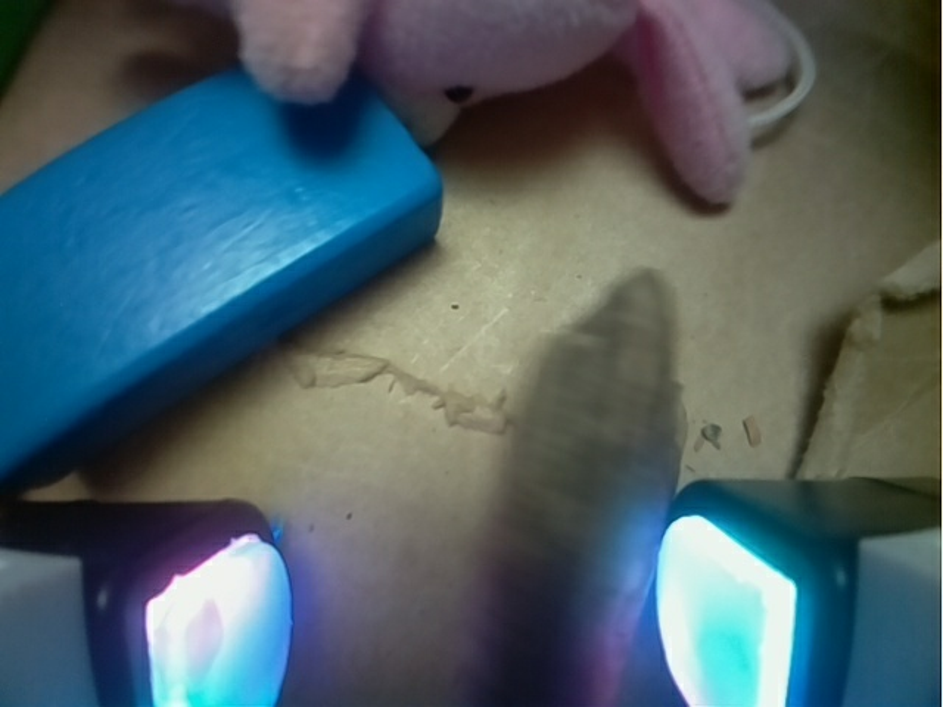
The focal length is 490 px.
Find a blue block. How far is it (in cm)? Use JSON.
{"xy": [217, 217], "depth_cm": 5.2}
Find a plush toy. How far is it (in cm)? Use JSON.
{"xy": [436, 55], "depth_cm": 5.2}
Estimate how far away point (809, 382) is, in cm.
6.7
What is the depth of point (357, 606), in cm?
6.1
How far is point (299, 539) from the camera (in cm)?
6.2
